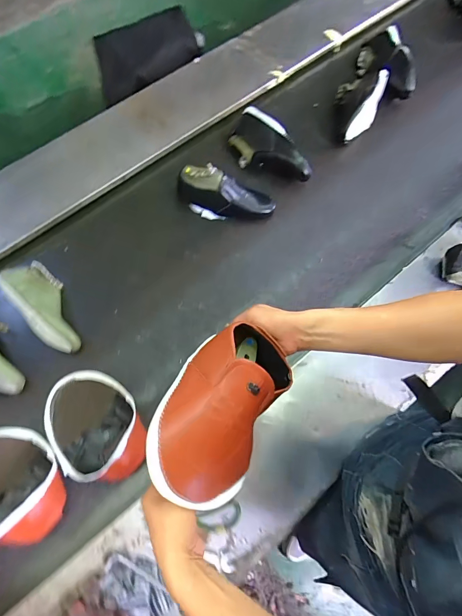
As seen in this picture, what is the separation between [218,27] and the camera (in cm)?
208.4

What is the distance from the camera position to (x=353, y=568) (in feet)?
1.81

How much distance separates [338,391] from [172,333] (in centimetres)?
40.3

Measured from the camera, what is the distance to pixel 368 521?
1.537 feet

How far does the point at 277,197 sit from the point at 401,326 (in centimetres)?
57.9

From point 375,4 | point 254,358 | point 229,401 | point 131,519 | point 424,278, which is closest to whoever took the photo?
point 229,401

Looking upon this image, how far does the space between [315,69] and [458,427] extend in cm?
116.9

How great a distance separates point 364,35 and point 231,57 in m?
0.45

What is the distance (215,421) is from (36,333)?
21.34 inches

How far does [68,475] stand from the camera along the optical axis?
58.0 centimetres

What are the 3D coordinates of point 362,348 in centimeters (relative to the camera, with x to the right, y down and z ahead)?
(17.6, 6.0, 47.2)

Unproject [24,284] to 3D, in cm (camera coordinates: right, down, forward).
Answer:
(-47.1, -5.0, 72.5)

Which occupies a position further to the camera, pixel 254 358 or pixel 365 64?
pixel 365 64

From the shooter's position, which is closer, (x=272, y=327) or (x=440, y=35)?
(x=272, y=327)

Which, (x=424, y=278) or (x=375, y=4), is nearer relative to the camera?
(x=424, y=278)

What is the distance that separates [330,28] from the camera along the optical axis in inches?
45.58

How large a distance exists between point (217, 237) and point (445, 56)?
2.811 feet

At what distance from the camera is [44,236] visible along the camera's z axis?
2.741 feet

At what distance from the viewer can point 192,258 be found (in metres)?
0.89

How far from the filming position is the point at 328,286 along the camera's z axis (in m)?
0.87

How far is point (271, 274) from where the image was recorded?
35.01 inches

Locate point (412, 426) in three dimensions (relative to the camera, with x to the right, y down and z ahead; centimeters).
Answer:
(28.0, 18.8, 53.1)

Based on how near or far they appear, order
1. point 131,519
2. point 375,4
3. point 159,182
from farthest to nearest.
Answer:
point 375,4 > point 159,182 > point 131,519
